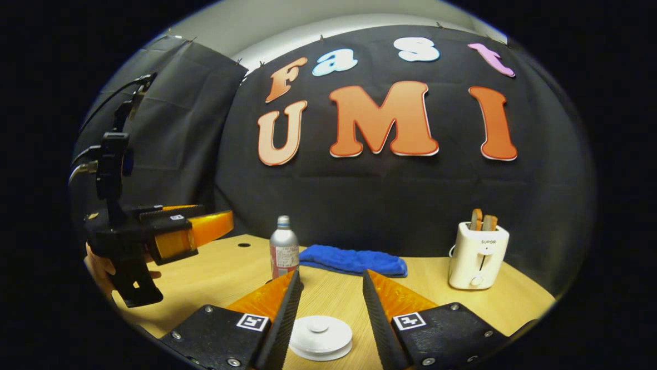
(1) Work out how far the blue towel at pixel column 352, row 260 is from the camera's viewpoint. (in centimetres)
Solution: Its depth is about 48.0 cm.
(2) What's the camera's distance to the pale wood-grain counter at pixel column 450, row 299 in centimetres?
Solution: Roughly 22.6 cm.
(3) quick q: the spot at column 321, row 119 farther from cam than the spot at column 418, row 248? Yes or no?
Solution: Yes
